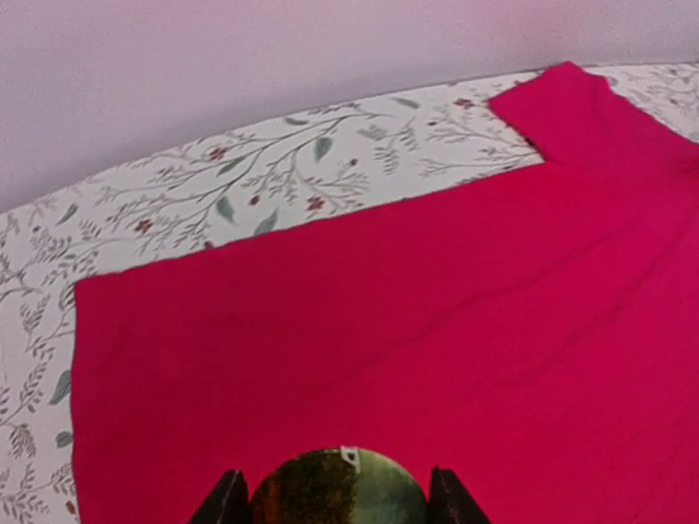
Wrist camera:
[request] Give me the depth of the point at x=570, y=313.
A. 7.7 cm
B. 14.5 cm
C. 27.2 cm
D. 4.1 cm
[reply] C
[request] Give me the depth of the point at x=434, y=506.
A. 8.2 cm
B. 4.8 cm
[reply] A
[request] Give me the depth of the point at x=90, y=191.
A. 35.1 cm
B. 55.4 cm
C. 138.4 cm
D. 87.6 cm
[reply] A
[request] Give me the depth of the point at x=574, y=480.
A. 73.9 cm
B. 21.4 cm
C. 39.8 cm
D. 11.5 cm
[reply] B
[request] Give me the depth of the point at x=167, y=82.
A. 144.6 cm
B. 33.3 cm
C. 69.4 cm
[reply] B
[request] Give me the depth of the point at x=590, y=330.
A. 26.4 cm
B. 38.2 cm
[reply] A
